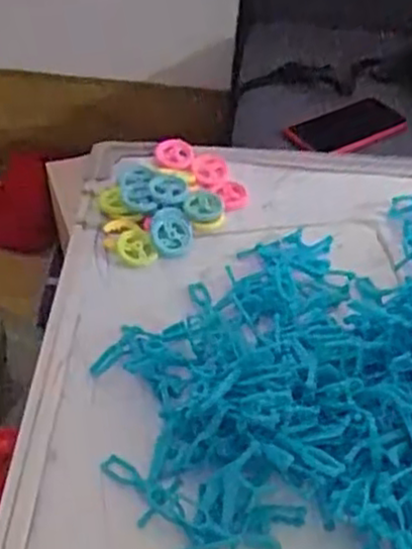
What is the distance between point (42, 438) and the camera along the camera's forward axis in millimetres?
410

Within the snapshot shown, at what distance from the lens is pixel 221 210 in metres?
0.54

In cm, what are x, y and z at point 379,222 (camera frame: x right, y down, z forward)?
(12.7, -3.8, 55.0)

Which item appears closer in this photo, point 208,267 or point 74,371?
point 74,371

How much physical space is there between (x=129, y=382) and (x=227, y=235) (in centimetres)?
15.3

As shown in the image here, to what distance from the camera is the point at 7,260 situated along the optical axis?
128.7 cm

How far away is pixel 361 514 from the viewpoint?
345 millimetres

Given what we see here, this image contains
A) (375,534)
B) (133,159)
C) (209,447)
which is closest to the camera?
(375,534)

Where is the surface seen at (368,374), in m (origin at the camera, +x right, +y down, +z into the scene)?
(0.090, 0.056, 0.411)

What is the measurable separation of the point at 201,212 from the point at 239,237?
0.03m

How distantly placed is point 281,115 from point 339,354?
730 mm

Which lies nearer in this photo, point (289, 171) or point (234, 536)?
point (234, 536)

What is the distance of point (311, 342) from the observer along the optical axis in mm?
434

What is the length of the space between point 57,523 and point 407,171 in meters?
0.38

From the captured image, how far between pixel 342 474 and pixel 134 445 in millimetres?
113

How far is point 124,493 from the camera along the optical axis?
1.248 ft

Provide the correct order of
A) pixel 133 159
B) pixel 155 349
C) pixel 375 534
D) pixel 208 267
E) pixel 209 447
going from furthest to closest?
pixel 133 159, pixel 208 267, pixel 155 349, pixel 209 447, pixel 375 534

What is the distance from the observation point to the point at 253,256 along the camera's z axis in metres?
0.51

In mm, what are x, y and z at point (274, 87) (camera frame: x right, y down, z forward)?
(95, -260, 1052)

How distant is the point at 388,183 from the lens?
576mm

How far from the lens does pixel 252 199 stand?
559mm

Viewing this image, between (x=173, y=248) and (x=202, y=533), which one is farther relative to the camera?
(x=173, y=248)

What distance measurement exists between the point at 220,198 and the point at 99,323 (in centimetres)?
14.4
